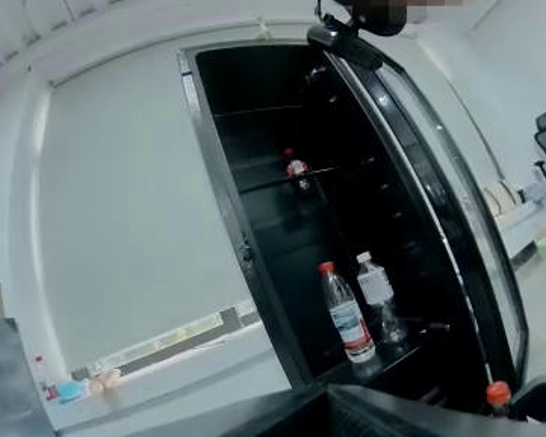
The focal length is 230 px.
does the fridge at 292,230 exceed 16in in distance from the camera Yes.
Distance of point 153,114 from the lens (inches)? The z-distance from the camera to point 153,114 is 56.3in.
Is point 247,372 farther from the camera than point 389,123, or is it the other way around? Between point 389,123 and point 247,372, the one that lies farther from the camera is point 247,372.
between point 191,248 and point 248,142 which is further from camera From the camera's viewpoint, the farther of point 191,248 and point 248,142 is point 191,248.
